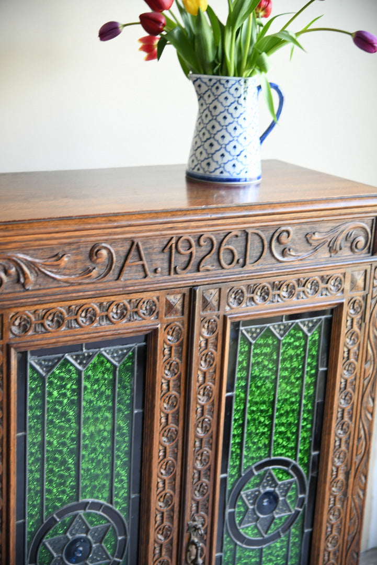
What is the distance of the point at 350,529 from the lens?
5.51 ft

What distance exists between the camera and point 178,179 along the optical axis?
4.91ft

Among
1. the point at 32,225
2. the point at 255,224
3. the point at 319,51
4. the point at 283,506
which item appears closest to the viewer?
the point at 32,225

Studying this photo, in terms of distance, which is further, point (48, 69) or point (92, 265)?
point (48, 69)

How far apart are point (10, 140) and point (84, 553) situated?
959 mm

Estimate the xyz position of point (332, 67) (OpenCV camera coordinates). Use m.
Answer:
(0.43, -0.65, 1.96)

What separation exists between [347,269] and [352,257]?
0.09 feet

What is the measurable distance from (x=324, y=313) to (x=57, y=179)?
67 cm

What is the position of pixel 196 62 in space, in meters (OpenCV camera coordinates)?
(0.02, -0.48, 1.43)

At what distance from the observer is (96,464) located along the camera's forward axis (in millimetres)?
1330

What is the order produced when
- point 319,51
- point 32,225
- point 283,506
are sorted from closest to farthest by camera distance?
point 32,225
point 283,506
point 319,51

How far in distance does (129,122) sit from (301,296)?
2.18 feet

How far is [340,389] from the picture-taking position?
154 centimetres

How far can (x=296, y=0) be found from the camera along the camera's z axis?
1.83 m

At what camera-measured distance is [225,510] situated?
4.88 feet

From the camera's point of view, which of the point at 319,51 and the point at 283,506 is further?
the point at 319,51

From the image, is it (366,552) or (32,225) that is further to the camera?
(366,552)

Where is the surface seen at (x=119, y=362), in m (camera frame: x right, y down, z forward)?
(-0.14, 0.16, 1.29)

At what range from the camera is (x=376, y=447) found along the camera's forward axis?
7.14 feet

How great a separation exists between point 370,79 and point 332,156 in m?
0.27

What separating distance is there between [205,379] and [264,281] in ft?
0.79

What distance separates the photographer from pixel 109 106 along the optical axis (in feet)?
5.49

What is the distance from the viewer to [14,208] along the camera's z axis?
1.17 metres
